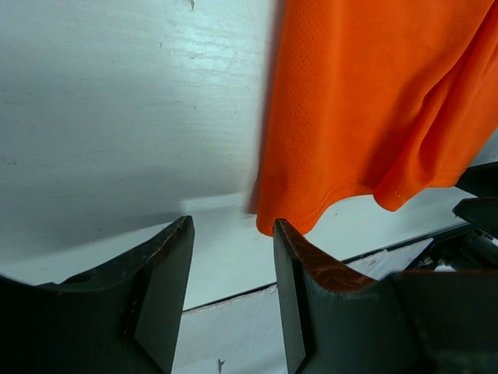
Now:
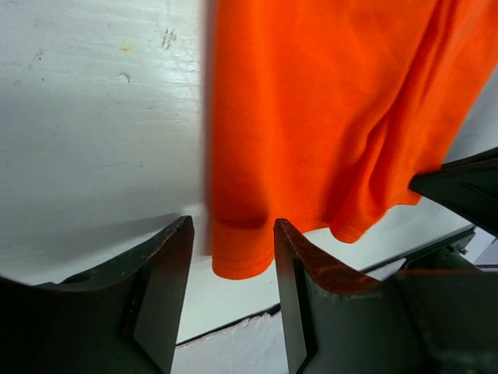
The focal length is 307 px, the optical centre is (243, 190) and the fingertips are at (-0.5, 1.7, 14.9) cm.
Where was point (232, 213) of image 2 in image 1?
[285, 169]
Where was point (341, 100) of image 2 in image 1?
[404, 53]
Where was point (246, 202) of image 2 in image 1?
[299, 157]
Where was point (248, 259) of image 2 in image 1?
[296, 217]
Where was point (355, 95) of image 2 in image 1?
[419, 49]
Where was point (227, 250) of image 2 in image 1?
[275, 207]
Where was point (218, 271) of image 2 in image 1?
[262, 229]
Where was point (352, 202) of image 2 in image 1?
[400, 166]
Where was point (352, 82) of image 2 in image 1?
[418, 33]
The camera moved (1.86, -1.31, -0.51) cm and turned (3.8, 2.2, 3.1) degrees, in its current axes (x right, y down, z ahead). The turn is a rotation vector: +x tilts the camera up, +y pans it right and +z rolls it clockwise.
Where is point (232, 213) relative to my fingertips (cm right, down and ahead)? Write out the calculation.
In image 1: (285, 169)
Lens distortion: small
With the camera's turn undone = (285, 169) rotated by (-3.8, -2.2, -3.1) degrees = (272, 188)
Disparity in x = 272 - 232 = 40 px
Pixels from centre = 272 - 243 = 29 px
Depth = (focal length * move right - pixels from centre * move ahead) / disparity = (307 * 1.86 - 29 * (-0.51)) / 40 = (571.02 - (-14.79)) / 40 = 585.81 / 40 = 14.6 cm
Right of the camera = (x - centre x) * depth / focal length = (232 - 243) * 14.6 / 307 = -0.5 cm
Down from the camera = (y - centre y) * depth / focal length = (213 - 190) * 14.6 / 307 = 1.1 cm
From the fingertips = (right, down, depth) - fingertips = (-0.5, 1.1, 14.6) - (-0.5, 1.7, 14.9) = (0.0, -0.6, -0.3) cm
Would closing now pinch that exact spot? yes
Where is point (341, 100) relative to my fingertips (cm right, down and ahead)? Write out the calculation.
In image 1: (404, 53)
Lens distortion: small
With the camera's turn undone = (404, 53) rotated by (-3.8, -2.2, -3.1) degrees = (378, 71)
Disparity in x = 378 - 341 = 37 px
Pixels from centre = 378 - 243 = 135 px
Depth = (focal length * move right - pixels from centre * move ahead) / disparity = (307 * 1.86 - 135 * (-0.51)) / 37 = (571.02 - (-68.85)) / 37 = 639.87 / 37 = 17.3 cm
Right of the camera = (x - centre x) * depth / focal length = (341 - 243) * 17.3 / 307 = 5.5 cm
Down from the camera = (y - centre y) * depth / focal length = (100 - 190) * 17.3 / 307 = -5.1 cm
From the fingertips = (right, down, depth) - fingertips = (5.5, -5.1, 17.3) - (-0.5, 1.7, 14.9) = (6.0, -6.8, 2.4) cm
Would closing now pinch that exact spot? no
